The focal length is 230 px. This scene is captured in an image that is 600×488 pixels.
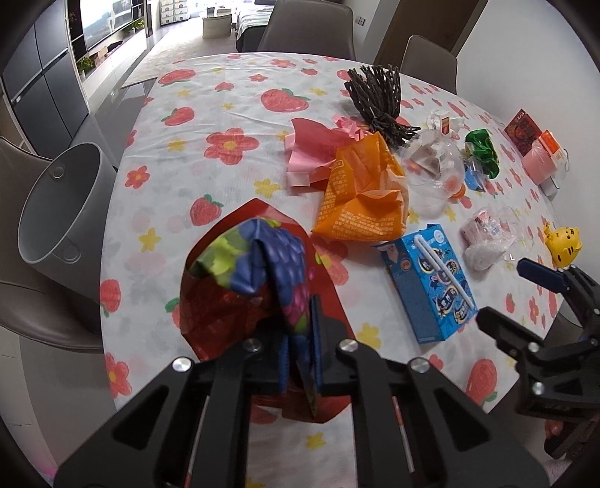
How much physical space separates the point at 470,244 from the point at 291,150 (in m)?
0.27

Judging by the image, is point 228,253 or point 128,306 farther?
point 128,306

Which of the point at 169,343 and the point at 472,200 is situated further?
the point at 472,200

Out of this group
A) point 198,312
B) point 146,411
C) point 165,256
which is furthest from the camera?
point 165,256

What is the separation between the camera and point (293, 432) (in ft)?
0.48

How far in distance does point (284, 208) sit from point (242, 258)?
0.16 metres

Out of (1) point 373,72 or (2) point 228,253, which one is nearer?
(2) point 228,253

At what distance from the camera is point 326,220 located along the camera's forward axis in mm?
209

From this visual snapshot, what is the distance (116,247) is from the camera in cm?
17.9

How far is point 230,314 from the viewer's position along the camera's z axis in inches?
3.78

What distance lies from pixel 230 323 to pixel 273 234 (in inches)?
1.87

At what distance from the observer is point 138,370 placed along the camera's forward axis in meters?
0.14

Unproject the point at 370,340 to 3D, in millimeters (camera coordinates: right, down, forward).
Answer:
(63, 89, 192)

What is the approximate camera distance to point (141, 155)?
228 millimetres

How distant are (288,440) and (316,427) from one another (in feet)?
0.09

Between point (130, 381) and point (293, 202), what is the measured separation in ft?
0.79

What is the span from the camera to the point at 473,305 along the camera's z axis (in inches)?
7.12

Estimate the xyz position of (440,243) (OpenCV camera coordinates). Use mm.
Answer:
(140, -1, 205)

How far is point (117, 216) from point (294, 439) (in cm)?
28.2

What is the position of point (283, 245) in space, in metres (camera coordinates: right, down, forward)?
(-0.007, 0.001, 0.088)

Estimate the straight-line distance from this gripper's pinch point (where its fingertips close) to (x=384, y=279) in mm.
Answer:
123

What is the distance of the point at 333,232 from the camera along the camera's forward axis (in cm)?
20.5

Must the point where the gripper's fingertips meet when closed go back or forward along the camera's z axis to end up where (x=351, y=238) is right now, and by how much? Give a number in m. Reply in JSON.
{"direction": "forward", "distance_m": 0.071}

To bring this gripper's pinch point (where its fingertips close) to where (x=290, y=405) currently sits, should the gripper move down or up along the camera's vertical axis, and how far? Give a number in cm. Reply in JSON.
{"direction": "down", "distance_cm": 5.1}

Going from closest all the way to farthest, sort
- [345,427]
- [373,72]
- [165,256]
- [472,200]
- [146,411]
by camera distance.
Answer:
[146,411] → [345,427] → [165,256] → [373,72] → [472,200]

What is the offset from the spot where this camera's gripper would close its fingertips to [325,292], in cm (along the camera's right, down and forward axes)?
(1.5, -0.5, 0.8)

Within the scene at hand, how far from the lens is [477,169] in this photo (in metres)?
0.34
